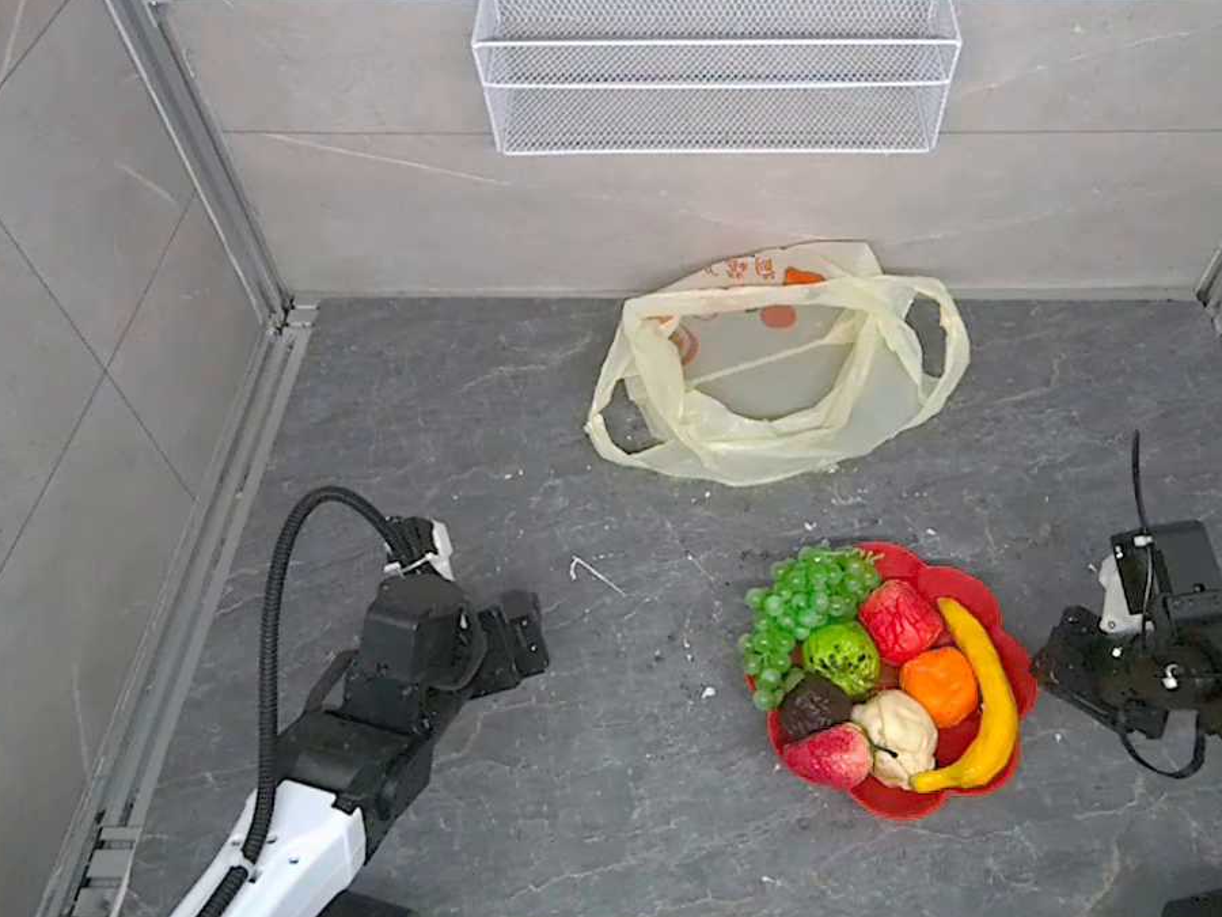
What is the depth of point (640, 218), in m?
1.17
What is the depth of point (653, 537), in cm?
101.8
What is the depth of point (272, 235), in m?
1.20
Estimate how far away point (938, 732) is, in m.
0.84
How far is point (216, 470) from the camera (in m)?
1.13
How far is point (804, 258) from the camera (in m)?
1.15
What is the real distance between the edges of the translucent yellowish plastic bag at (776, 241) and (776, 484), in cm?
30.1
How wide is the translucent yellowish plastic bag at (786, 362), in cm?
37.7
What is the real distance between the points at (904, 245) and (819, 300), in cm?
16.8
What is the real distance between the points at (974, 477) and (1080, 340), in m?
0.26
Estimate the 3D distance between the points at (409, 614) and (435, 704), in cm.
8.2
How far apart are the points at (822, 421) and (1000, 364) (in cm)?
25.8
